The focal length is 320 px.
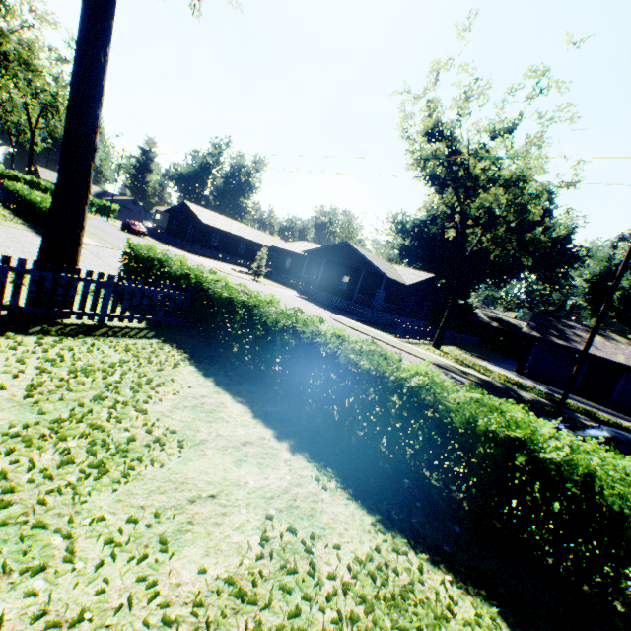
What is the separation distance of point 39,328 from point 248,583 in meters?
6.64

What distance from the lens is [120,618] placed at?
235cm

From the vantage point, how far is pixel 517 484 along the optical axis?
416cm

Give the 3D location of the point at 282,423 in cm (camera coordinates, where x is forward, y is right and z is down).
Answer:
(594, -62, 203)

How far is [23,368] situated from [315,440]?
4.89 metres

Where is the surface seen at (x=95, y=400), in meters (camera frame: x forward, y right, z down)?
(4.74, -3.31, 1.28)

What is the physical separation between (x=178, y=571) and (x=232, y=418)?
279cm

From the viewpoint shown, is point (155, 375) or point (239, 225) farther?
point (239, 225)

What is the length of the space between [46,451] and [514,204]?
24.9 meters

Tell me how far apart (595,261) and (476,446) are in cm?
7762

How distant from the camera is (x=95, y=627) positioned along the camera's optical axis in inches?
87.0

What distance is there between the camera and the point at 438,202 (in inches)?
1763

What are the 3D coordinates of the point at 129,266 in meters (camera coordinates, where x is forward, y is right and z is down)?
(12.58, -7.41, -1.95)

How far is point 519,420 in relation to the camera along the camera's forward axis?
461 cm

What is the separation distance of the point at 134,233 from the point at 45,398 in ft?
144

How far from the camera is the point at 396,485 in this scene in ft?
16.5

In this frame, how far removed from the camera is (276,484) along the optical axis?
4.28 metres

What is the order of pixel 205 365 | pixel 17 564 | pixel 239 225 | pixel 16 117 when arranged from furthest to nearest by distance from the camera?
pixel 16 117, pixel 239 225, pixel 205 365, pixel 17 564

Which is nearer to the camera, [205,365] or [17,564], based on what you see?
[17,564]

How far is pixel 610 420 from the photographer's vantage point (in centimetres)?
1778

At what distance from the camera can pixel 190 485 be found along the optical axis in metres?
3.79

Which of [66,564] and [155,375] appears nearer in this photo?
[66,564]

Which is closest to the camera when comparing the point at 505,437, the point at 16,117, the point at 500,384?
the point at 505,437
